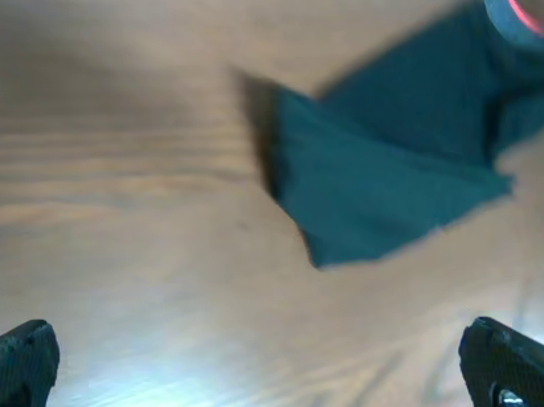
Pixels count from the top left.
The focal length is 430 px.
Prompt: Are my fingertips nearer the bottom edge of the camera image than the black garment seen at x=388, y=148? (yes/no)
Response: yes

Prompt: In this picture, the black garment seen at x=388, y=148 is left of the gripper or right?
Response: right

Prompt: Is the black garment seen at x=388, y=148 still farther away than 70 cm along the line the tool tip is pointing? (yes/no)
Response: no

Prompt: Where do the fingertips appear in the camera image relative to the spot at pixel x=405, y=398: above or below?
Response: above

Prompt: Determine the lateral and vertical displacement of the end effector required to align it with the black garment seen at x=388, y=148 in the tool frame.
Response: right 12.1 cm, down 7.3 cm

